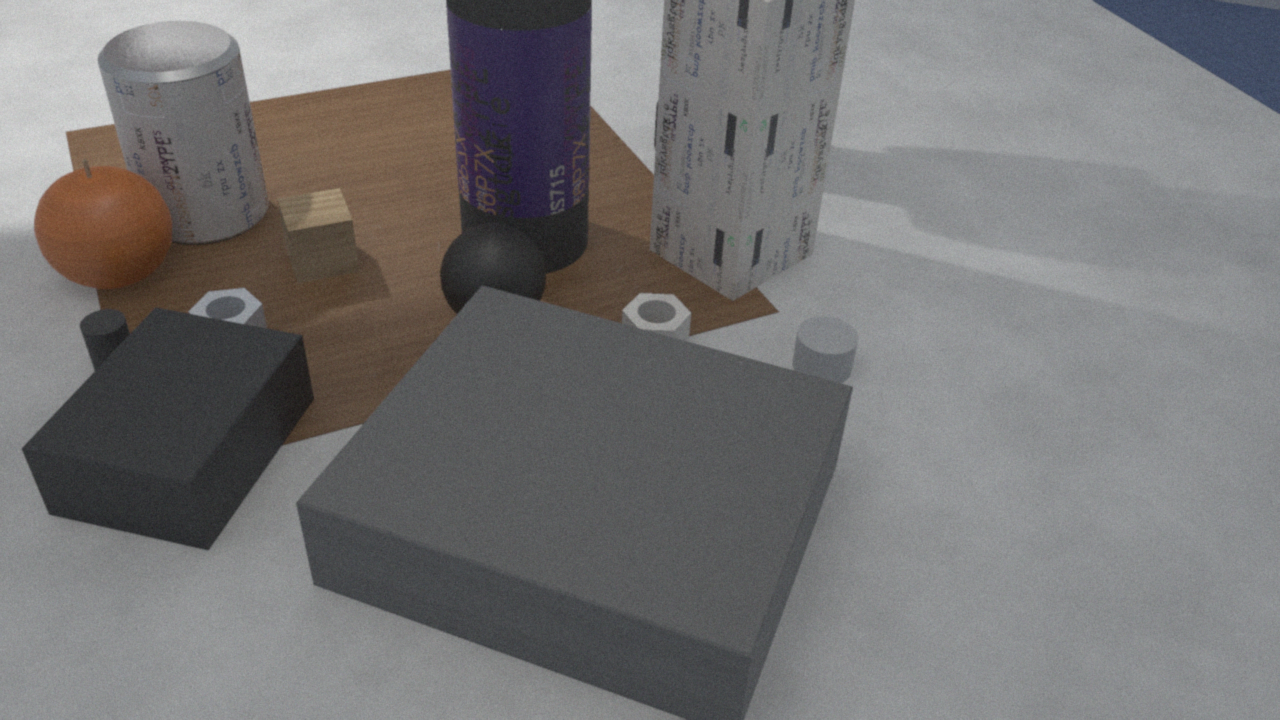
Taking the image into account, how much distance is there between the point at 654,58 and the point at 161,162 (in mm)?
402

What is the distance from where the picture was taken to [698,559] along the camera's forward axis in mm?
442

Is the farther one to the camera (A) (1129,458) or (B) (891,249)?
(B) (891,249)

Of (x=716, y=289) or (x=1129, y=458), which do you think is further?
(x=716, y=289)

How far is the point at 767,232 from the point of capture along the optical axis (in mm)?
648

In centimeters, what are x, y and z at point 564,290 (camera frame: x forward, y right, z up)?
(66.0, -4.3, 4.0)

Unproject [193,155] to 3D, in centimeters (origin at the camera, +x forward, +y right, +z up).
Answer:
(63.9, -24.8, 11.4)

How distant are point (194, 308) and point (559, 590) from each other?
0.293m

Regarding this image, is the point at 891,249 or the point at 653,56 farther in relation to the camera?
the point at 653,56

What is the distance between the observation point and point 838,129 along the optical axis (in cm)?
82.4

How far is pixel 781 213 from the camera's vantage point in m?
0.649

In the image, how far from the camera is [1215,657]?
48.2cm

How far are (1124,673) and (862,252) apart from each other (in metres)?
0.308

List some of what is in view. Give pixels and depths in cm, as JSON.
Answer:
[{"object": "nut", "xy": [658, 315], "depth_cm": 63.5}, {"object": "box", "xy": [585, 501], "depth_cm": 46.3}]

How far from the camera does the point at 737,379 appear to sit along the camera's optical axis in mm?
525

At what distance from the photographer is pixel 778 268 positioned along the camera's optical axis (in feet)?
2.221

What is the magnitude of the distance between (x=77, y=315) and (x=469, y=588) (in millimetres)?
318

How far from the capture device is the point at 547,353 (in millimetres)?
533
